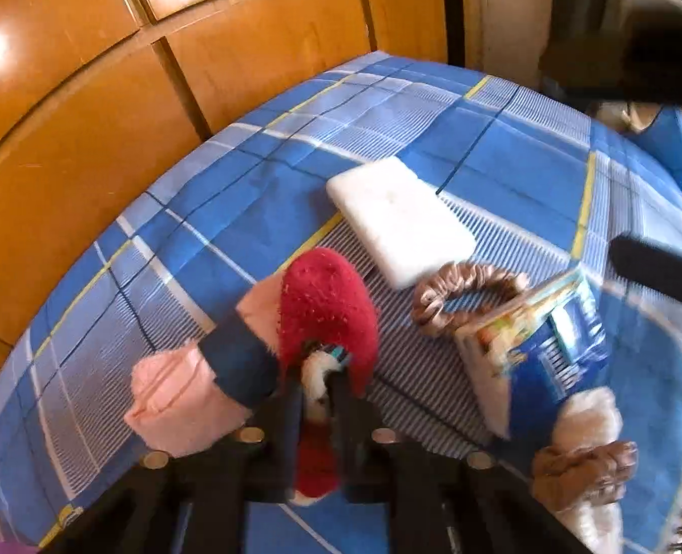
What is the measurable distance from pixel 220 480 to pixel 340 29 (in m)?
0.562

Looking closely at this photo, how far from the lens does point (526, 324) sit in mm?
110

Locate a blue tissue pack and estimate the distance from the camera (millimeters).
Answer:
[543,350], 105 millimeters

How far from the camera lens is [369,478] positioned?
2.51 inches

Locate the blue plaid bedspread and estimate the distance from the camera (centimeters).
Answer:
[509,153], 22.2 centimeters

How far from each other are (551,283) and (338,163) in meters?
0.180

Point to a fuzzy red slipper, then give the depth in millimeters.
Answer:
(325, 314), 115 millimeters

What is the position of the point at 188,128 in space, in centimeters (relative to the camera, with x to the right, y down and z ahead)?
(-17.8, -18.1, 30.7)

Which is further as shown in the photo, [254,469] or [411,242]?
[411,242]

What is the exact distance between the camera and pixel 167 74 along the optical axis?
0.249 meters

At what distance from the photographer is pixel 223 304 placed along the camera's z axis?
0.179 m

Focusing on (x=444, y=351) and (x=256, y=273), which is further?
(x=256, y=273)

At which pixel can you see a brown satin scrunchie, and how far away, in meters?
(459,288), 0.145 meters

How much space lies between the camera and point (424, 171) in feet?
0.719

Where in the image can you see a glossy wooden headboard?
(54,153)

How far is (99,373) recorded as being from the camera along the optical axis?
16.2 cm

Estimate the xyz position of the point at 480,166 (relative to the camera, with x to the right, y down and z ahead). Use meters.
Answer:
(0.111, -0.088, 0.217)

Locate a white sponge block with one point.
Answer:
[400,223]

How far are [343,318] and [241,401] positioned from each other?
0.061m

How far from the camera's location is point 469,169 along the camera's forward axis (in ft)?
0.708

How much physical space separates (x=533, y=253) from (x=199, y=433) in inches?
8.29

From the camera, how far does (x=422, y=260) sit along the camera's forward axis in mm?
158

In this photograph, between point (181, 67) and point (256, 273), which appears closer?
point (256, 273)
